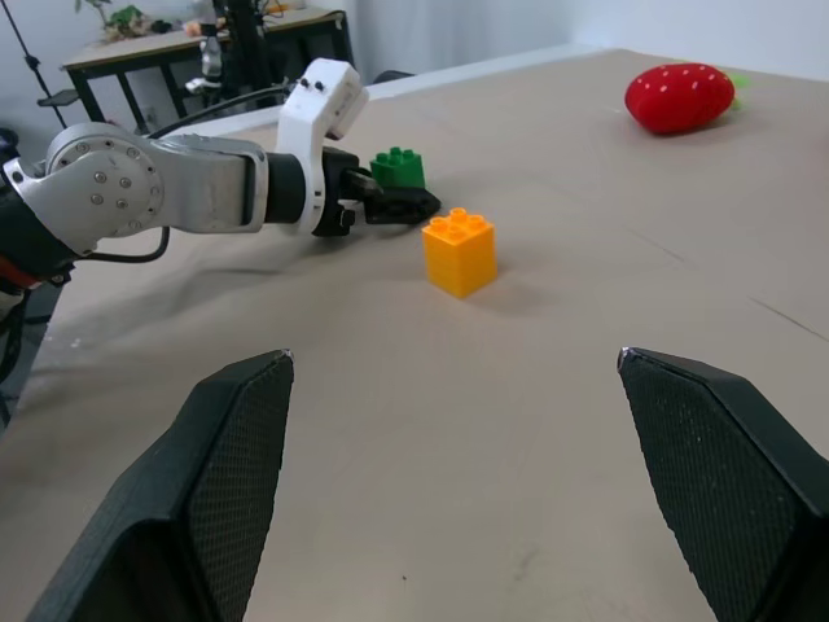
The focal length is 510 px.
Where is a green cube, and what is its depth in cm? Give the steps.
Position in the image: (395, 169)
Endpoints: (371, 167), (422, 167)
Size in pixels = 422 - 371 = 51 px
Real size ≈ 4.3 cm
Distance from the camera = focal length × real size / size in pixels = 510 × 4.3 / 51 = 43.0 cm
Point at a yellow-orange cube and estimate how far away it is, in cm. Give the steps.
Position in the image: (459, 242)
Endpoints: (425, 256), (496, 248)
Size in pixels = √((496 - 425)² + (256 - 248)²) = 71 px
Real size ≈ 4.4 cm
Distance from the camera = focal length × real size / size in pixels = 510 × 4.4 / 71 = 31.6 cm
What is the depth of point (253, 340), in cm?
29.9
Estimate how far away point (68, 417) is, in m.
0.271
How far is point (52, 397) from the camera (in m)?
0.284
